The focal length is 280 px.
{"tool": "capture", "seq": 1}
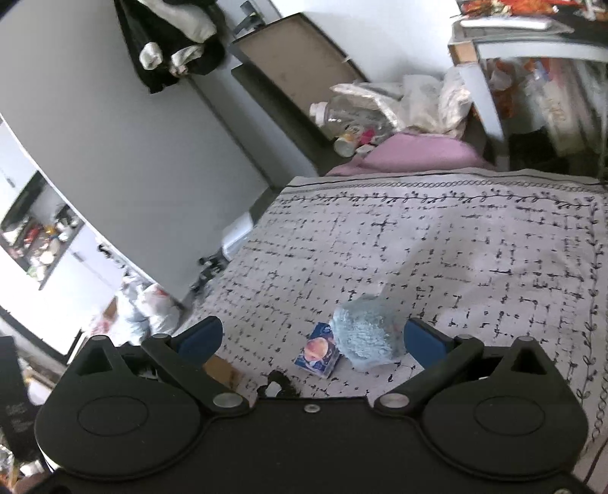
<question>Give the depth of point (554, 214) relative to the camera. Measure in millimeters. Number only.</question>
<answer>290</answer>
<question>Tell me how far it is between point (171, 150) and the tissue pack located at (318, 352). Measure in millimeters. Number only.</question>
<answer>1393</answer>
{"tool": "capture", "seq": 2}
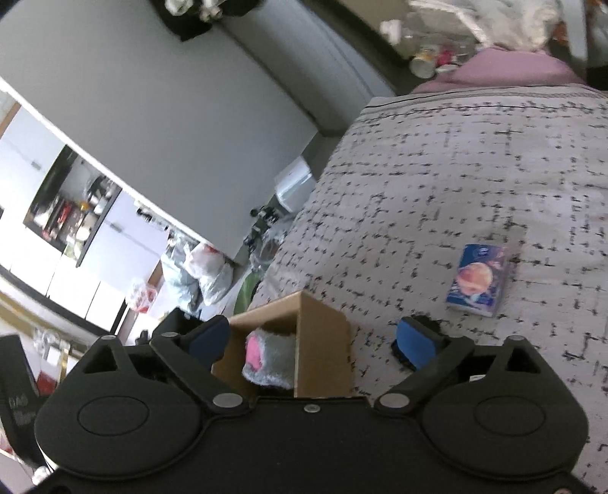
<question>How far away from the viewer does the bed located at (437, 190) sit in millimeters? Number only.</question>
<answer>359</answer>
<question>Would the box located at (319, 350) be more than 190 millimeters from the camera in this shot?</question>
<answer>Yes.</answer>
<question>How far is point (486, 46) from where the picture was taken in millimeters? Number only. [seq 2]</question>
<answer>385</answer>
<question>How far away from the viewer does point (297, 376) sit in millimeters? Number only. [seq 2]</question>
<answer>237</answer>
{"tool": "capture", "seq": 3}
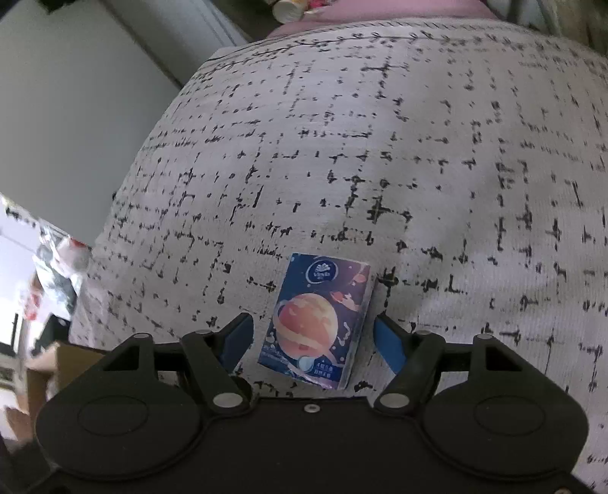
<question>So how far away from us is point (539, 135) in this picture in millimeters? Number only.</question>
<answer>142</answer>
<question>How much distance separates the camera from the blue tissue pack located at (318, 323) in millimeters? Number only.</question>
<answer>147</answer>
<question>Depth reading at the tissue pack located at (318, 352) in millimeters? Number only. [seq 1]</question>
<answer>360</answer>
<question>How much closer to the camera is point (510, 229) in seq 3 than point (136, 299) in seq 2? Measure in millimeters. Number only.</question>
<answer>1919</answer>
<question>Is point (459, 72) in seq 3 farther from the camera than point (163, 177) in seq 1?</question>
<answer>No.</answer>
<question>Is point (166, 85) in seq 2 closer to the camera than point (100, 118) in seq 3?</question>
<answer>No.</answer>
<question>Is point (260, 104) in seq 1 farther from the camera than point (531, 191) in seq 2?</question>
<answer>Yes.</answer>
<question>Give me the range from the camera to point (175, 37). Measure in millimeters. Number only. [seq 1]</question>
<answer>813</answer>
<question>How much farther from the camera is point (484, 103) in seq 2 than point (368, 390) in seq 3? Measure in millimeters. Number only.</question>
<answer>212</answer>
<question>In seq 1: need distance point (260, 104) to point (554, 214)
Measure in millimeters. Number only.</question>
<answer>706</answer>
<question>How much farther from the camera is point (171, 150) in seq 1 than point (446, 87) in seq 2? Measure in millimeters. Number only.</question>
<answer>866</answer>
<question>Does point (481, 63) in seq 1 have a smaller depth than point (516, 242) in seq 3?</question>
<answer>No.</answer>
